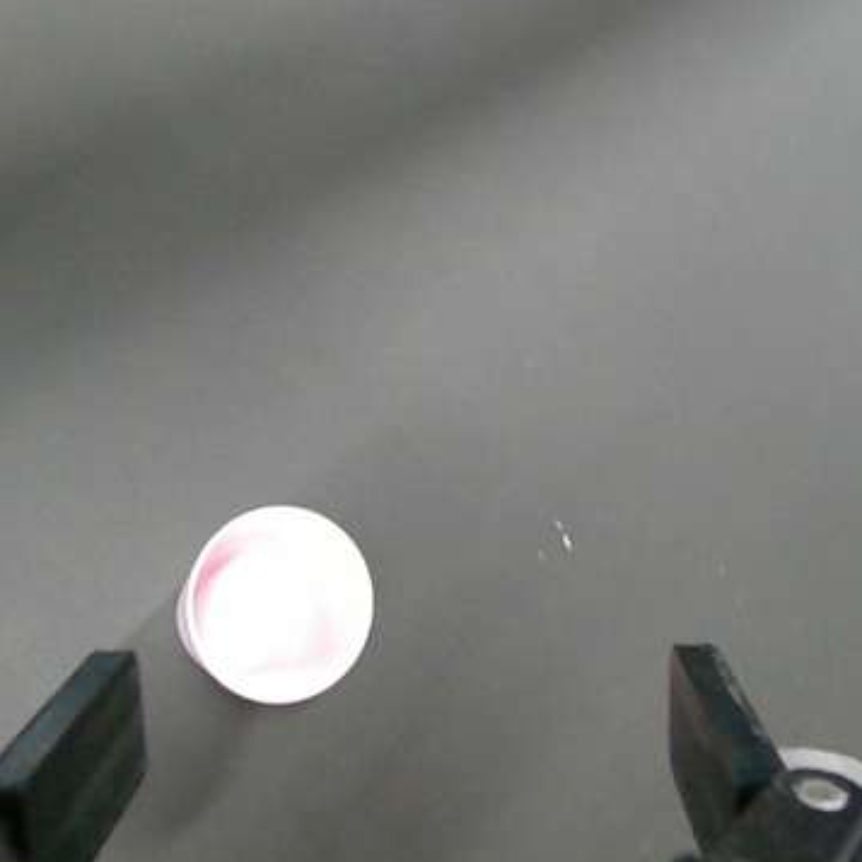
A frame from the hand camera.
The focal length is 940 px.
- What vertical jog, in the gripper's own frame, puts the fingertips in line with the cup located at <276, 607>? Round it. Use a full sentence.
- The TCP, moving up or down in the gripper frame to center on the cup located at <276, 607>, needs to go 7 cm down.
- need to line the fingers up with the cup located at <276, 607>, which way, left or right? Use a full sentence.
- In the photo, the cup located at <276, 607> is found to the left of the gripper.
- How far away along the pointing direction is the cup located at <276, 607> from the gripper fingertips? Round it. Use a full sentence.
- The approach depth from the fingertips to the cup located at <276, 607> is about 25 cm.
